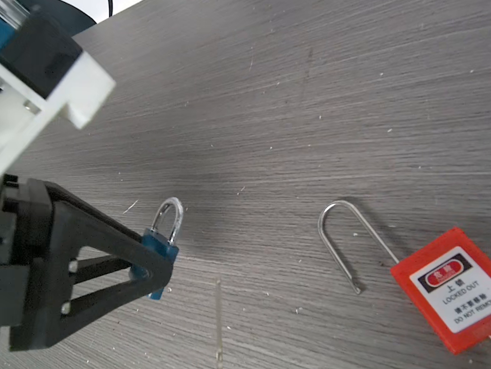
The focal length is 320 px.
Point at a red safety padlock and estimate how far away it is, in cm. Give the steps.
Pixel: (463, 289)
Edges: (425, 318), (472, 242)
Size in pixels = √((472 − 425)² + (318 − 242)²) = 89 px
Actual size ≈ 4.1 cm
Depth = focal length × actual size ÷ size in pixels = 320 × 4.1 ÷ 89 = 14.7 cm
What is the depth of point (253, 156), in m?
0.28
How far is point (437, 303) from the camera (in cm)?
15.4
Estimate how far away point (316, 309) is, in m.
0.21
